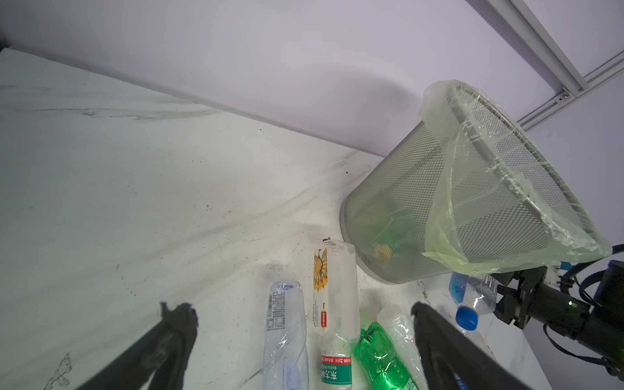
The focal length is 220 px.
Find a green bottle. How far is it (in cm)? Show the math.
Pixel: (388, 375)
Edge pixels: (365, 372), (397, 354)
Span in the image = sqrt((397 - 365)^2 + (372 - 354)^2) = 37 px
Actual span ≈ 5.3 cm
Distance from the camera = focal length * actual span / span in the image = 220 * 5.3 / 37 = 31.5 cm
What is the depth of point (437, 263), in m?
0.327
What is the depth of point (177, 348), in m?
0.081
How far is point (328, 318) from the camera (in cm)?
30.9
